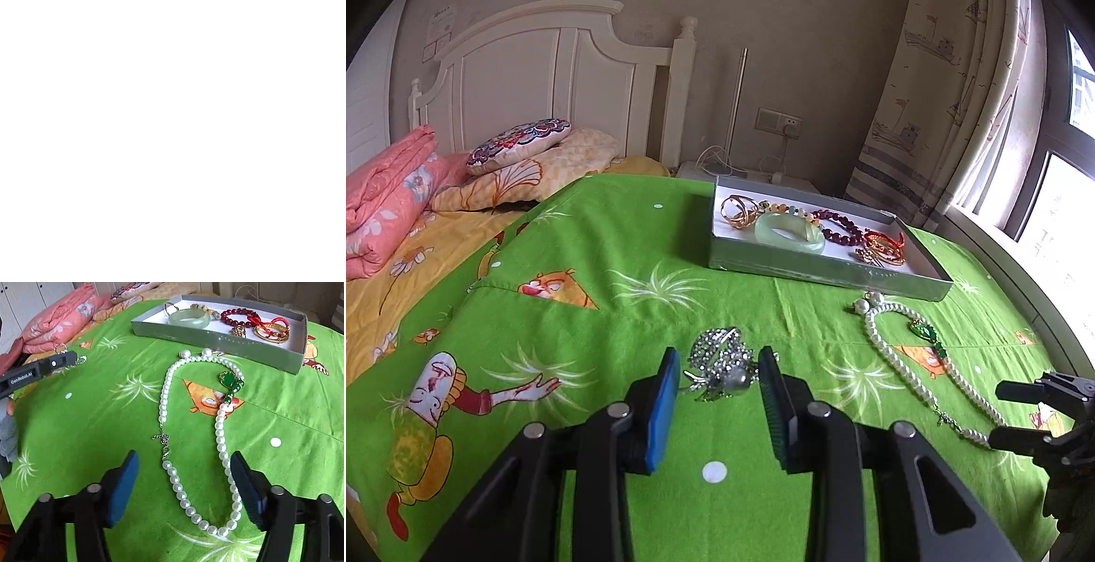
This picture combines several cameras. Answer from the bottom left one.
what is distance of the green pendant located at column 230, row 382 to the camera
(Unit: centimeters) The green pendant located at column 230, row 382 sits about 18.4 centimeters away.
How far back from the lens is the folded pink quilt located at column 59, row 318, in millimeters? Estimated at 781 millimeters.
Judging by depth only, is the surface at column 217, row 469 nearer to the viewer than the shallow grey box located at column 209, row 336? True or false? True
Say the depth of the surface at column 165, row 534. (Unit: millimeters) About 114 millimeters from the camera.
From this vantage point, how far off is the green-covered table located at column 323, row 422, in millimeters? The green-covered table located at column 323, row 422 sits about 131 millimeters away.
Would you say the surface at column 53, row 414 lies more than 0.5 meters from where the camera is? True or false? False
